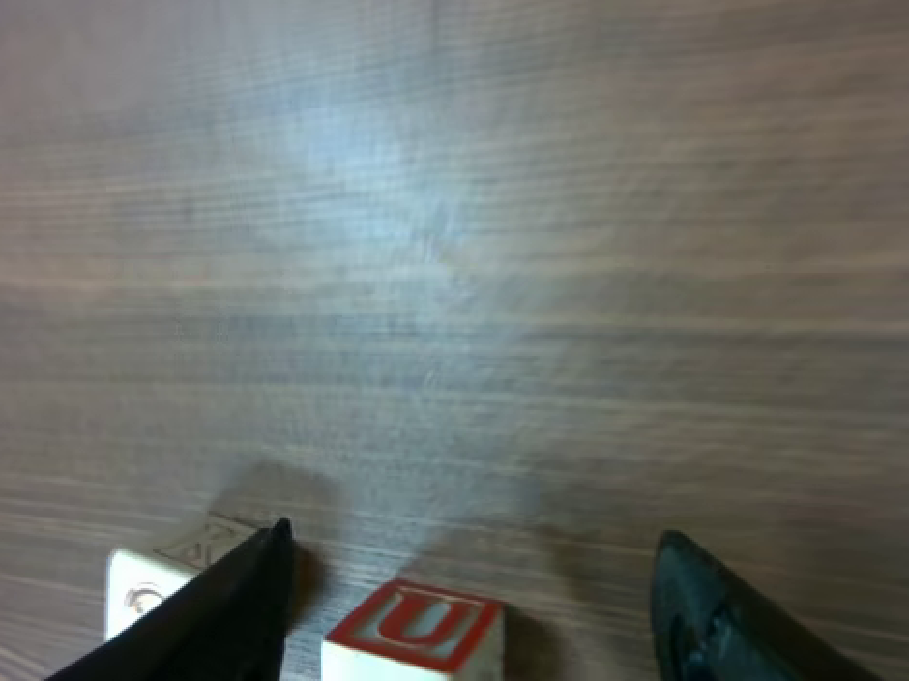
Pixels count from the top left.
(1) How much more must the gripper move forward for its fingers to be level with the red-faced cube at <420, 633> (cm)?
Solution: Around 2.0 cm forward.
(2) Please report the up or down distance, in the wrist camera image, between the gripper's pointing line and the red-faced cube at <420, 633>. (Unit: cm)
Solution: Should be 4.0 cm down.
(3) Is the target, the red-faced cube at <420, 633>, left or right of where the fingers are?
Solution: Left, I think.
